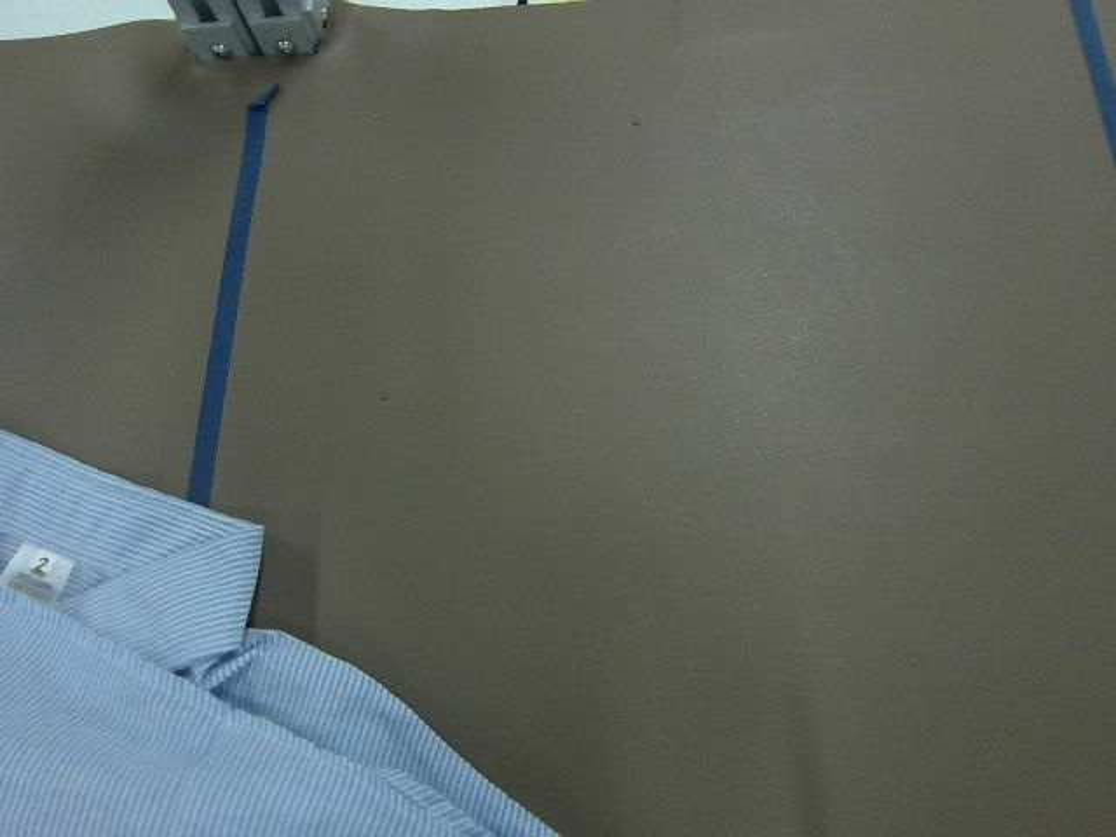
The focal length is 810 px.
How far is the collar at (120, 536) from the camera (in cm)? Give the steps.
True span ≈ 5.6 cm
Opposite edges: (87, 626), (139, 487)
Span in the image = √((139 - 87)² + (626 - 487)²) = 148 px
Depth = focal length × true span / span in the image = 810 × 5.6 / 148 = 30.6 cm
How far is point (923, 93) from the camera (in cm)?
37.4
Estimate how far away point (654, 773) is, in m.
0.279
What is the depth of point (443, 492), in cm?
32.2
